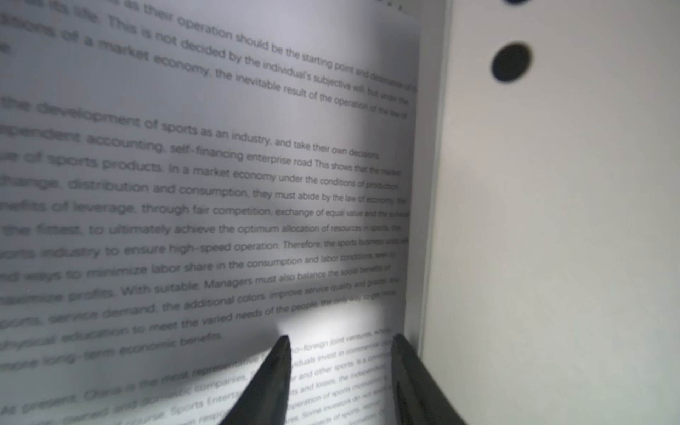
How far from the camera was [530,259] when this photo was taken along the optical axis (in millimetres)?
70

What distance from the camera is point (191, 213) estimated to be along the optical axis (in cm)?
8.2

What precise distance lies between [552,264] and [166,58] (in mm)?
130

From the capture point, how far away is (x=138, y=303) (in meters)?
0.079

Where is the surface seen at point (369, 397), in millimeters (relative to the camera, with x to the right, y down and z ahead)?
(15, 88, 122)

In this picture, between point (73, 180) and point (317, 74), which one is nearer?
point (73, 180)

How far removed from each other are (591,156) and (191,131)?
0.380 ft

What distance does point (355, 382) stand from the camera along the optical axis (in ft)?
0.384

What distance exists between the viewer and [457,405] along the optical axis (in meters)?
0.093

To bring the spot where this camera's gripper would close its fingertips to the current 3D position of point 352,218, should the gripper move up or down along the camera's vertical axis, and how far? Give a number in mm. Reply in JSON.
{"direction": "up", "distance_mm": 48}

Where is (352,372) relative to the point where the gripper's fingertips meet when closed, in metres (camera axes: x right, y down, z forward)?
(0.007, 0.022, 0.022)

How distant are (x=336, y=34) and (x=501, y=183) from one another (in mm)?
80

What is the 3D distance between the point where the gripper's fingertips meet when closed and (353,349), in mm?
24

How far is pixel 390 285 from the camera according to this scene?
121 mm

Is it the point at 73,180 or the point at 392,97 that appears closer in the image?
the point at 73,180

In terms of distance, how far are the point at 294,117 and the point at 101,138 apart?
0.195 feet

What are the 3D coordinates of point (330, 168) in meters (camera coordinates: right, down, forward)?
(-0.004, -0.018, 0.102)

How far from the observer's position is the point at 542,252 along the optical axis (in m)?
0.069

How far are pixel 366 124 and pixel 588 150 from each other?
7.2cm

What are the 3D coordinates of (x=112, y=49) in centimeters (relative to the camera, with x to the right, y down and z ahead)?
(-6.7, -4.5, 7.0)

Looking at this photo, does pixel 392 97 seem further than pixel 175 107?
Yes

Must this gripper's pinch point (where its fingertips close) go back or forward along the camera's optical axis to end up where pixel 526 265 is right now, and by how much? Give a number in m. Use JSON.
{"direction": "back", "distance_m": 0.023}

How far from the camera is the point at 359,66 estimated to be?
0.101 metres

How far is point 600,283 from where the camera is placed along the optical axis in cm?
6.6

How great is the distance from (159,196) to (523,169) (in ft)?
0.362
